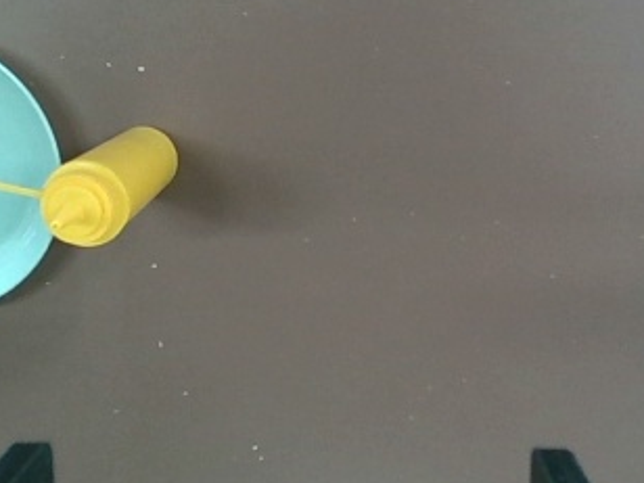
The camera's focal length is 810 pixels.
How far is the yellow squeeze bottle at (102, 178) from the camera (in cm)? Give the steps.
Actual span ≈ 4.3 cm
Edges: (80, 156), (136, 212)
Span in pixels = √((136 - 80)² + (212 - 156)²) = 79 px
Distance = focal length · actual span / span in pixels = 810 · 4.3 / 79 = 44.1 cm
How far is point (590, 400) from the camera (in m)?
0.604
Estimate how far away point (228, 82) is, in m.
0.559
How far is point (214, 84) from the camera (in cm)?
56.0
